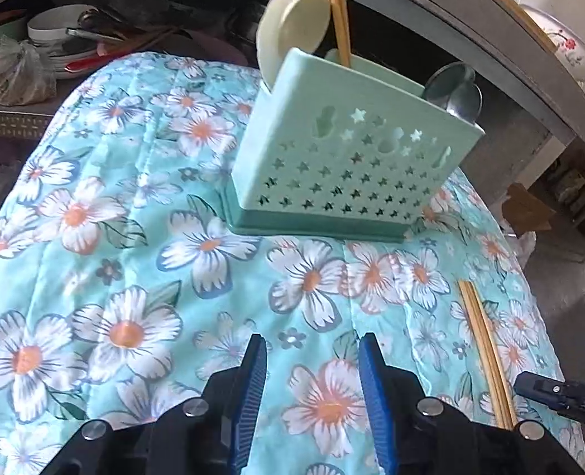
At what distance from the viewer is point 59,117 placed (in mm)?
280

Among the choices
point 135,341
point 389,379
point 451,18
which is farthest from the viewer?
point 451,18

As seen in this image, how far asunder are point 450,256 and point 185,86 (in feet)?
1.161

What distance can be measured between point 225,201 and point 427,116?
0.169 metres

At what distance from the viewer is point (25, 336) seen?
145 mm

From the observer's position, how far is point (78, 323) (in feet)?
0.542

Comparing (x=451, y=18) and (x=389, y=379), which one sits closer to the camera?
(x=389, y=379)

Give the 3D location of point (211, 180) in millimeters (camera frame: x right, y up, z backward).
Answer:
(-67, 47, -278)

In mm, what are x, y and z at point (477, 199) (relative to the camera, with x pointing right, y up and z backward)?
(295, 66, -493)

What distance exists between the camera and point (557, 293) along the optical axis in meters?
1.726

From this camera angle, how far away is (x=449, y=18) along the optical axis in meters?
0.336

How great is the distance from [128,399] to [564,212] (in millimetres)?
4591

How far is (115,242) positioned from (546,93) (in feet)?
2.045

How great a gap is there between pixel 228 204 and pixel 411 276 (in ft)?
0.560

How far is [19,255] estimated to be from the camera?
0.169 meters

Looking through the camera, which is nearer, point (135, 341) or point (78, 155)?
point (135, 341)

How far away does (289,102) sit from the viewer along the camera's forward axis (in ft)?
0.633

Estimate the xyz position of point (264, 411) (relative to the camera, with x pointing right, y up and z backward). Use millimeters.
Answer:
(-17, -98, -176)

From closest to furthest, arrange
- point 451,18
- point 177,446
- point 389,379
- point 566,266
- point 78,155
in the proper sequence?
1. point 177,446
2. point 389,379
3. point 78,155
4. point 451,18
5. point 566,266

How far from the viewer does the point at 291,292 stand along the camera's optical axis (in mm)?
239

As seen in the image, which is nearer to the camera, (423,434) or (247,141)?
(423,434)

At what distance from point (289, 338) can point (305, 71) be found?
16.5 cm

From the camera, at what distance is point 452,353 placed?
25.9cm
